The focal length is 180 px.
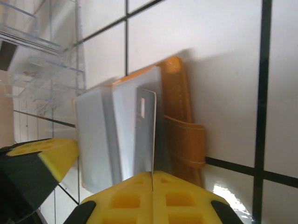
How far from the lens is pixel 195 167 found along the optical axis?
99 mm

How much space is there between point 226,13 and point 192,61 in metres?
0.03

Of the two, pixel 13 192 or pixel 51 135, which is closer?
pixel 13 192

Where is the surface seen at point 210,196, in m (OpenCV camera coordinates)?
(0.022, 0.030, 0.066)

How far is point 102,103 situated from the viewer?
0.493ft

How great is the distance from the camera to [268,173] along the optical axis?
0.08 metres

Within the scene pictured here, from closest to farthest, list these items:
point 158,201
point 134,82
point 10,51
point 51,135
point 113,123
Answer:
point 158,201 < point 134,82 < point 113,123 < point 10,51 < point 51,135

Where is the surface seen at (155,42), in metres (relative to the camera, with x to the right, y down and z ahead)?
(0.005, -0.049, 0.126)

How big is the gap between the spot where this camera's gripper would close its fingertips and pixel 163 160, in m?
0.02

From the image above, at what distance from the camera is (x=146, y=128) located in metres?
0.11

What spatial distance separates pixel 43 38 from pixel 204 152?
33.9 centimetres

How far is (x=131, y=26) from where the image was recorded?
14.4 cm

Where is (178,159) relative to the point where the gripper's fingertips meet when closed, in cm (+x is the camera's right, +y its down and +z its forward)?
(1.5, -0.9, 1.1)

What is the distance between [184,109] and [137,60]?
0.197 feet

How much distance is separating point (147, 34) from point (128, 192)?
0.11 m

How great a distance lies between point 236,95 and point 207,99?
0.050 ft

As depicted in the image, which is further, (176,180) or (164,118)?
(164,118)

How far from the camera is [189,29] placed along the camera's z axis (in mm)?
106

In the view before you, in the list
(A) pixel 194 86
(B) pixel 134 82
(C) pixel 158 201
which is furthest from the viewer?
(B) pixel 134 82

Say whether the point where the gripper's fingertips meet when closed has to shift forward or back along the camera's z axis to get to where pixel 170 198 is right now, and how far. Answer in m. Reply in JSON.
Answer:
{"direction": "back", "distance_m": 0.023}

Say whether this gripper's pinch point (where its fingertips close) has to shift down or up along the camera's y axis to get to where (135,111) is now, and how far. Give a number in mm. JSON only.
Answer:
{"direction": "up", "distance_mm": 36}

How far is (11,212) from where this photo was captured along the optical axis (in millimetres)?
167

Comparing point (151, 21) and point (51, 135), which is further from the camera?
point (51, 135)

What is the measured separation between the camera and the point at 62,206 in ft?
0.92

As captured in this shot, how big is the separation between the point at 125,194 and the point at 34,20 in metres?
0.42

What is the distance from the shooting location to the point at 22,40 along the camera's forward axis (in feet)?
0.56

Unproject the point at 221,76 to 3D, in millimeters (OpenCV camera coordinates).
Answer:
(37, -19, 94)
